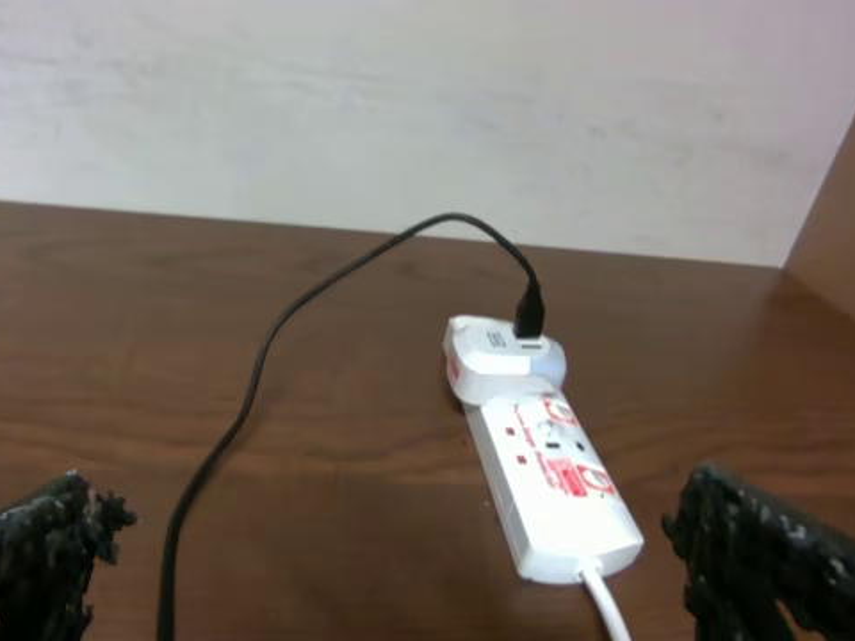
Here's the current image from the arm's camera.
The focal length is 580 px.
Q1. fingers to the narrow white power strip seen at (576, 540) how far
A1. ~21.7 cm.

